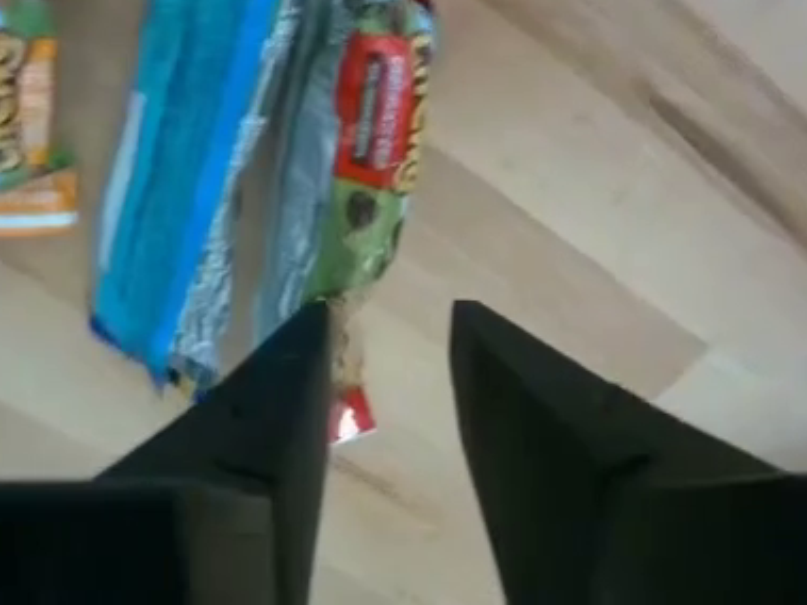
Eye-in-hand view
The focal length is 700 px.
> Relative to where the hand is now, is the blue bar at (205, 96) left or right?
left
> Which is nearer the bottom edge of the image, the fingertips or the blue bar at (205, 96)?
the fingertips
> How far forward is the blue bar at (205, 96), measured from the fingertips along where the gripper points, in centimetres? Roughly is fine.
4 centimetres
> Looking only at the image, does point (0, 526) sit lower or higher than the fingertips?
lower
